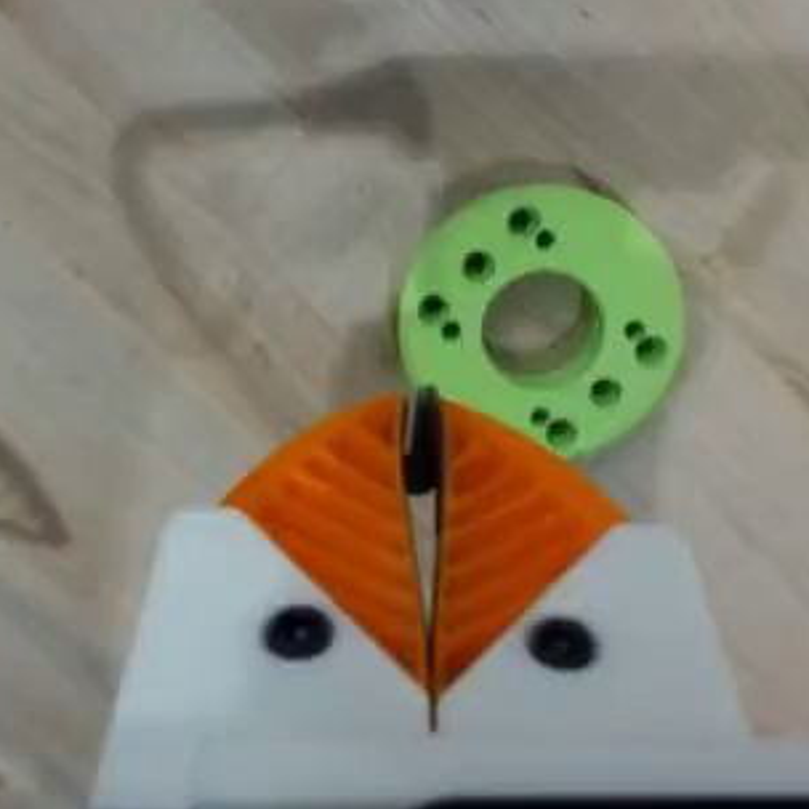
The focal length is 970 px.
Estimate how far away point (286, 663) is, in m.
0.139
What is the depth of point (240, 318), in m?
0.317
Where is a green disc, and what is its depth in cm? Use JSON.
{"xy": [536, 230], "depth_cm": 29.1}
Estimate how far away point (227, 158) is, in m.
0.304
